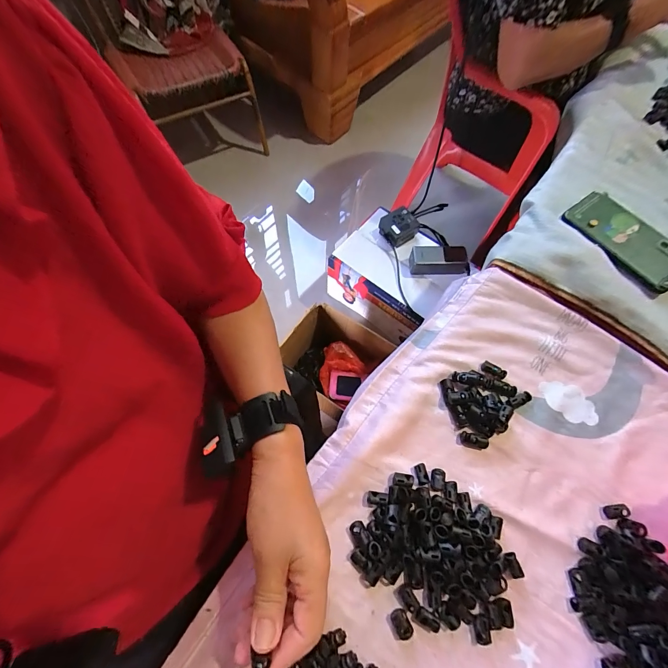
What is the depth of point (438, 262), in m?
0.77
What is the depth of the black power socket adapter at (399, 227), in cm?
82.2
